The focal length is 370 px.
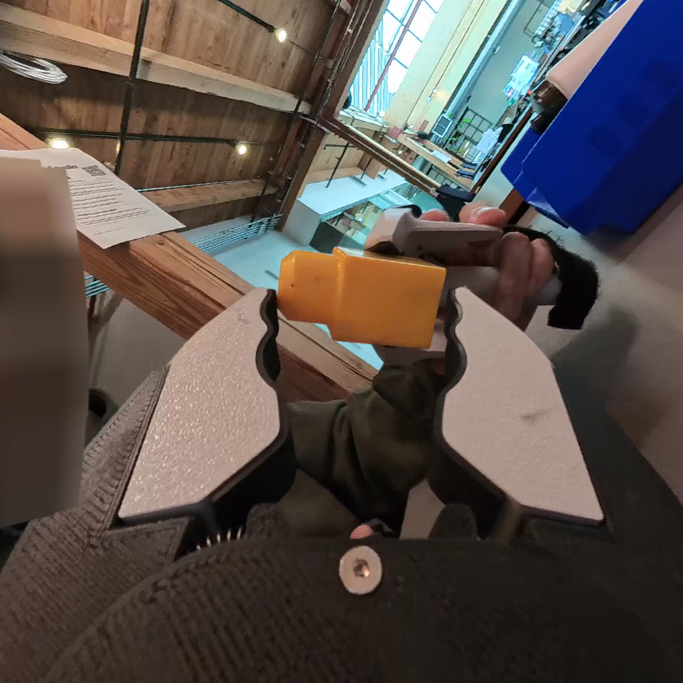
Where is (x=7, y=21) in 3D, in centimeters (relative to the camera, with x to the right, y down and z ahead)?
(-166.2, -161.0, 180.9)

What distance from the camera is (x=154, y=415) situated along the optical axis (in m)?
0.081

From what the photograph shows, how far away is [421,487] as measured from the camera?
358 mm

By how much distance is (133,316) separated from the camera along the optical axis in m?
3.836

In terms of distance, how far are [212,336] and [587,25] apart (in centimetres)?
583.1

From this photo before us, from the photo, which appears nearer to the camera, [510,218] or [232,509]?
[232,509]

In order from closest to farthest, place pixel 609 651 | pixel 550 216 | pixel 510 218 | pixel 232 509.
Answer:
pixel 609 651 < pixel 232 509 < pixel 550 216 < pixel 510 218

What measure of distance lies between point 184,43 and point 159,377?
4078 mm

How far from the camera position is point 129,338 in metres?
3.852

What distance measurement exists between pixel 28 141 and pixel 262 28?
3.656m

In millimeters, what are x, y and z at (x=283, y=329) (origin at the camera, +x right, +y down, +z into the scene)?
(-154, -39, 1014)

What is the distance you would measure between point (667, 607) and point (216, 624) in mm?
59

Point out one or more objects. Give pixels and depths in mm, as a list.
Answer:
- blue bin (659,86): 217 mm
- block (378,296): 127 mm

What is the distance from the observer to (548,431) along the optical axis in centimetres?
7.4

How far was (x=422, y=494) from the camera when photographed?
13.64 inches

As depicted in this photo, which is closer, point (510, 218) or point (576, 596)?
point (576, 596)

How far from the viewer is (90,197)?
3.390ft

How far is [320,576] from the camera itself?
0.052 meters
